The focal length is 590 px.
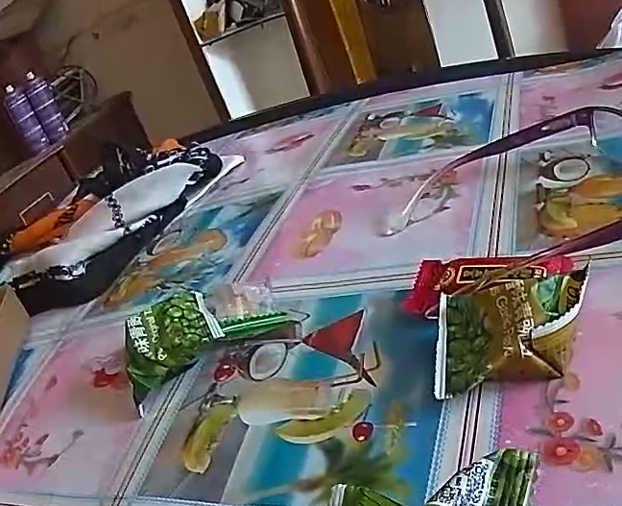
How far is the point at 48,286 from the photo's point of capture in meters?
0.440

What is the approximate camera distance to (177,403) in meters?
0.273

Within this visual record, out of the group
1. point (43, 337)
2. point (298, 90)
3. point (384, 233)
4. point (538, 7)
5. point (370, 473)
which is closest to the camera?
point (370, 473)

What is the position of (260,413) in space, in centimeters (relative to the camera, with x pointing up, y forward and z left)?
(-6.7, 24.5, 2.2)

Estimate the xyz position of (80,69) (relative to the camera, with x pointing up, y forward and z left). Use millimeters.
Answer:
(620, 1738, 740)

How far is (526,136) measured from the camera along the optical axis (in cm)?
33.6

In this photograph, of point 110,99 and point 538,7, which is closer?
point 538,7

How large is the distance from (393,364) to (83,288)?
27.7cm

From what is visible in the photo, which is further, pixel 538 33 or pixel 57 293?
pixel 538 33

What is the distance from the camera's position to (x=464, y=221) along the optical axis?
31.9 cm

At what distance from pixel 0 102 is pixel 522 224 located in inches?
63.67

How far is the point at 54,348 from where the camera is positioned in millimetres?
389

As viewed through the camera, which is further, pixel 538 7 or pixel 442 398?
pixel 538 7

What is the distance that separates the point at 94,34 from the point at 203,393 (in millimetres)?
1754

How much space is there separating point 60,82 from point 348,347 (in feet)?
5.521

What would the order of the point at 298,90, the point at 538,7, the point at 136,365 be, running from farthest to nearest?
the point at 298,90, the point at 538,7, the point at 136,365

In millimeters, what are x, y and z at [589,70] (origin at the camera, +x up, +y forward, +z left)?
(174, 465, -231)

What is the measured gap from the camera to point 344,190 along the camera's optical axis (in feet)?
1.330

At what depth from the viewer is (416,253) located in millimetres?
306

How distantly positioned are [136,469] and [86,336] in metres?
0.157

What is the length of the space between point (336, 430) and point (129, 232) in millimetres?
301

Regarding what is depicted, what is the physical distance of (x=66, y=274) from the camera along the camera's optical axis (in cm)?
42.2

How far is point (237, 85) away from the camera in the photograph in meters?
1.592
